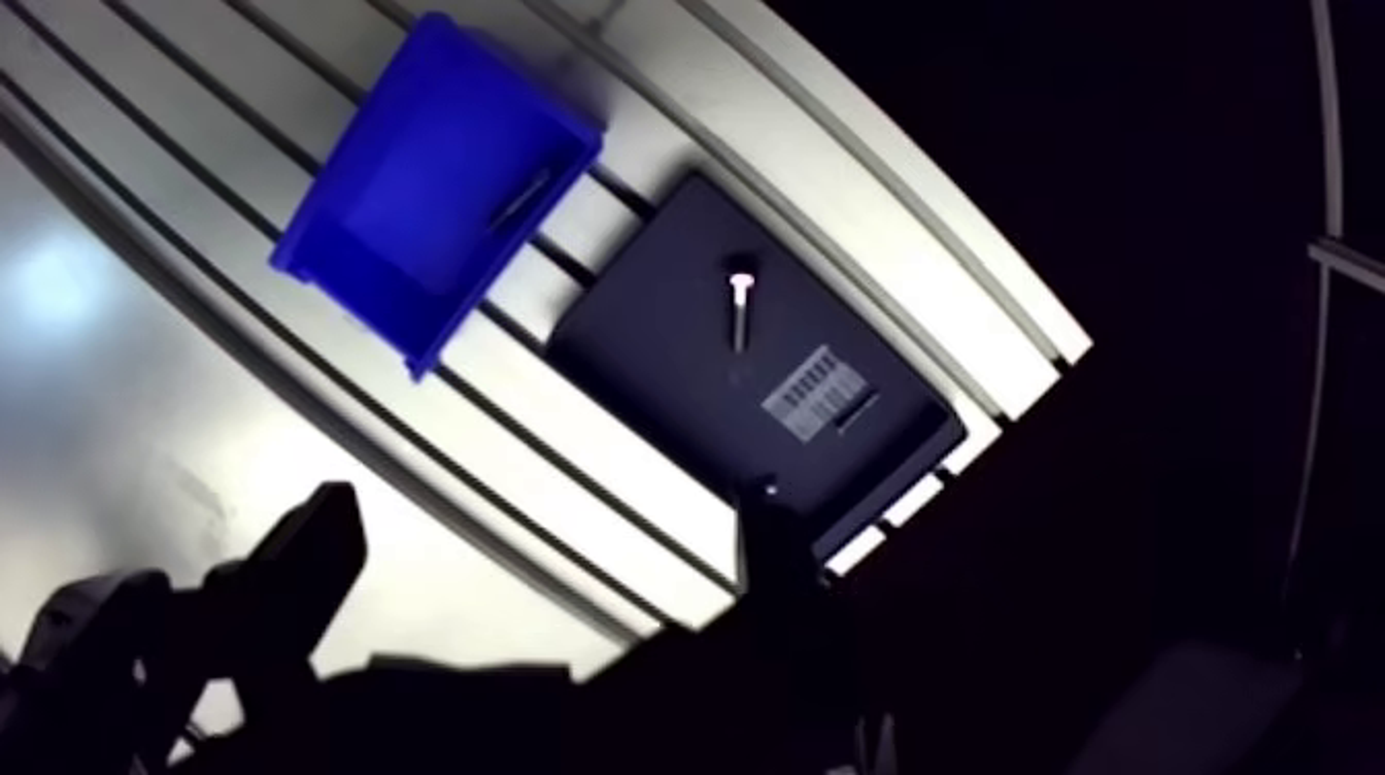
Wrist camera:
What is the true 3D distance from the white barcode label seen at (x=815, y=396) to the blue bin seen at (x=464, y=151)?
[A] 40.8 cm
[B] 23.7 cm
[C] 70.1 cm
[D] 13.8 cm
B
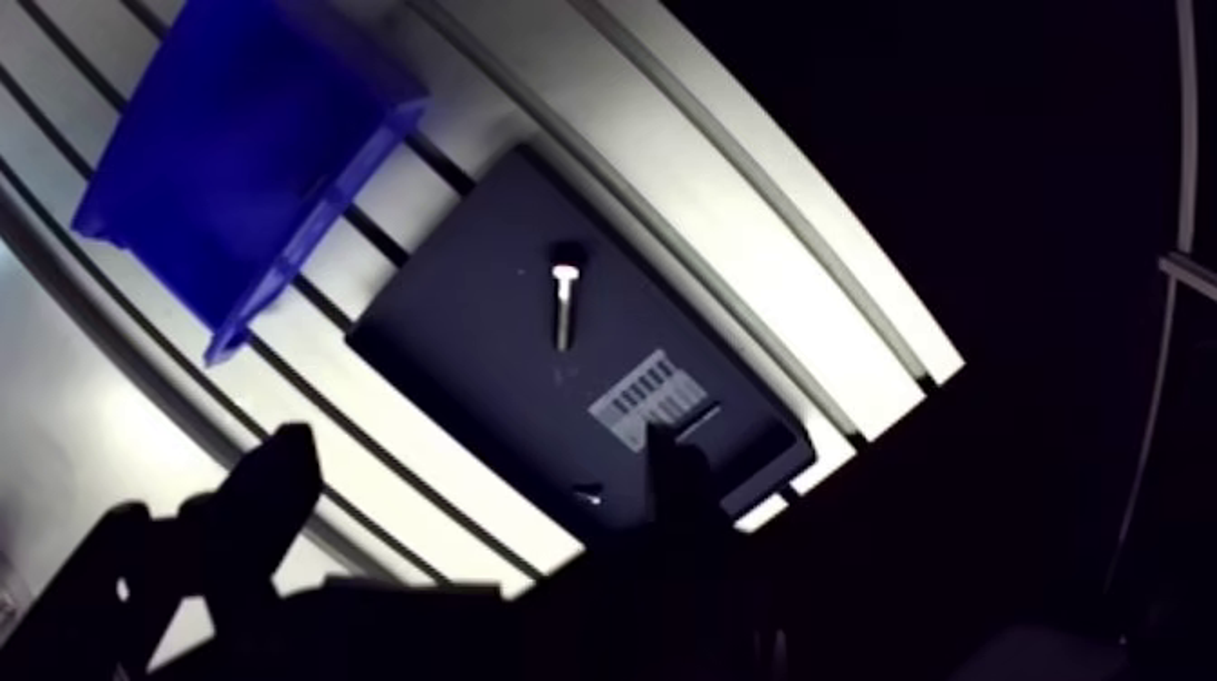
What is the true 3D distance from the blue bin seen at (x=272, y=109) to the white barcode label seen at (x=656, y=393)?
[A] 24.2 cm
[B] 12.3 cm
A
